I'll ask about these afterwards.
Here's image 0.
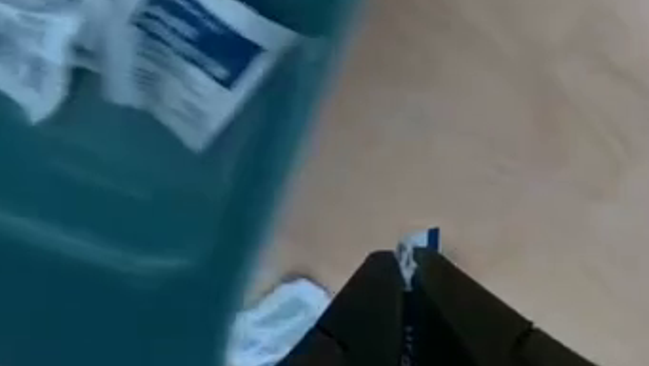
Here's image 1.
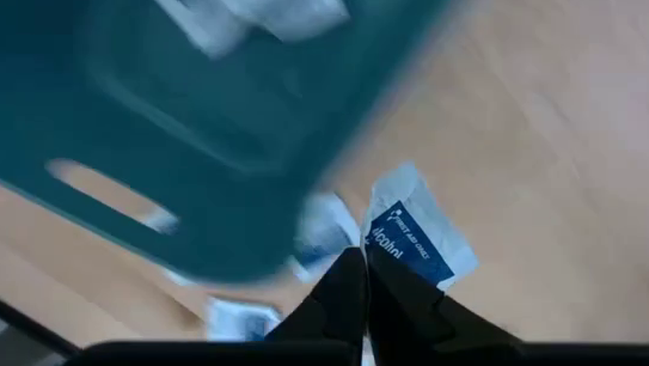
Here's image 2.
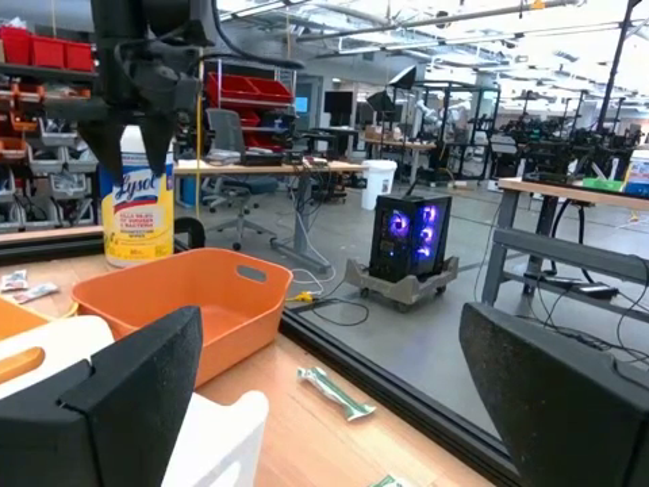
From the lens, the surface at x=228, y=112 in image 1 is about 0.20m away.
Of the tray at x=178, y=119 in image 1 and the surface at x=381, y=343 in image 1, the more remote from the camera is the tray at x=178, y=119 in image 1.
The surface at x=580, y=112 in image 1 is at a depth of 0.20m.
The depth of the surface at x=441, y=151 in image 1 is 0.20m.
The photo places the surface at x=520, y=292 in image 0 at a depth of 0.22m.
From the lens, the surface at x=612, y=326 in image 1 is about 0.26m away.
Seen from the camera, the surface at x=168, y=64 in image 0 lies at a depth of 0.18m.
